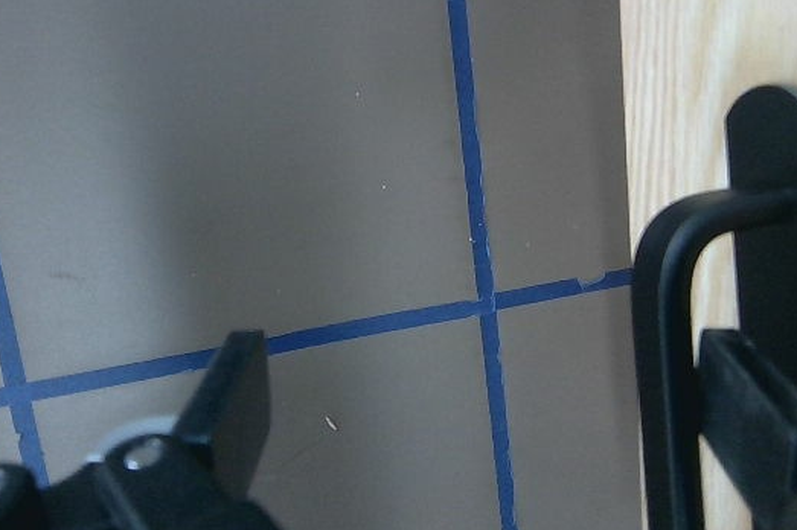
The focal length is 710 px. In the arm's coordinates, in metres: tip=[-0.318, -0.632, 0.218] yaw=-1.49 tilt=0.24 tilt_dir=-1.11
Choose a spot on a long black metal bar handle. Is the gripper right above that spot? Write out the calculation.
Long black metal bar handle: pixel (663, 334)
Where the gripper would land: (368, 206)
Error right in the image ≈ 0.032 m
Error up in the image ≈ 0.009 m, after correcting for the viewing angle (in raw pixels, the point is below the landing spot)
Image right, in the arm's axes = (cos(yaw), sin(yaw)) = (cos(-1.49), sin(-1.49)) = (0.081, -0.997)
Image up, in the arm's axes = (-sin(yaw), cos(yaw)) = (0.997, 0.081)
Move = error right × image right + error up × image up = 0.032 × (0.081, -0.997) + 0.009 × (0.997, 0.081) = (0.012, -0.031) m
Target = tip + move = (-0.318, -0.632) + (0.012, -0.031) = (-0.306, -0.663) m
Distance to move = √(0.012² + (-0.031)²) = 0.033 m
Lined up (within 0.02 m)? 0.033 ≥ 0.02, so no
